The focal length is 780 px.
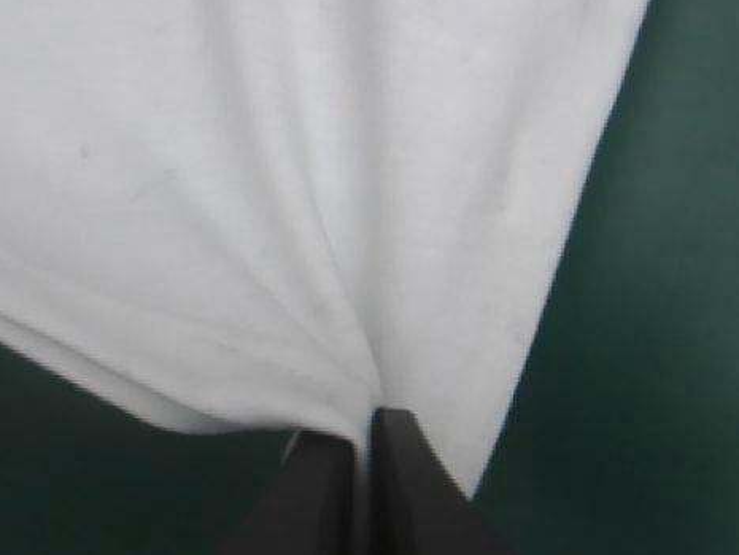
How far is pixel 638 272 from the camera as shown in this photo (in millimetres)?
196

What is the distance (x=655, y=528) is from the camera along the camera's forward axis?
0.192m

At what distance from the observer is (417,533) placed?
3.32 inches

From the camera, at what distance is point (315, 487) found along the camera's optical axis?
3.67 inches

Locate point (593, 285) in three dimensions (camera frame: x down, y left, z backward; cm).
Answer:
(0.2, -5.6, -19.8)

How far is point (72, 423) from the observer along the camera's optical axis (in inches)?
9.40

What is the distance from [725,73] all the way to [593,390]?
0.083 metres

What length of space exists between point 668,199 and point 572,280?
30mm

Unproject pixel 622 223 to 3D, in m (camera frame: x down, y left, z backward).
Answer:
(-0.014, -0.063, -0.198)

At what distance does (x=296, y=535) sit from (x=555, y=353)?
0.129 metres

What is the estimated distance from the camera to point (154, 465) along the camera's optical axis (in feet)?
0.758

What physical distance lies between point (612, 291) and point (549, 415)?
3.5cm

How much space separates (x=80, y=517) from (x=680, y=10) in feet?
0.717

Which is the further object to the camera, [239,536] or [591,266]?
[591,266]

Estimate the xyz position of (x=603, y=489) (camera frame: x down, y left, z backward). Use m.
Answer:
(0.052, -0.057, -0.196)

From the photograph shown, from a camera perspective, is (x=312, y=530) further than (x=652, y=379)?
No

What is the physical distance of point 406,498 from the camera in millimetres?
91

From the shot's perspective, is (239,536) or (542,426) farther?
(542,426)

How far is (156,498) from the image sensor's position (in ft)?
0.758

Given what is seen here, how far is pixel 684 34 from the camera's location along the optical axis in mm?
195

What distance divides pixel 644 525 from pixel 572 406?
0.104 ft
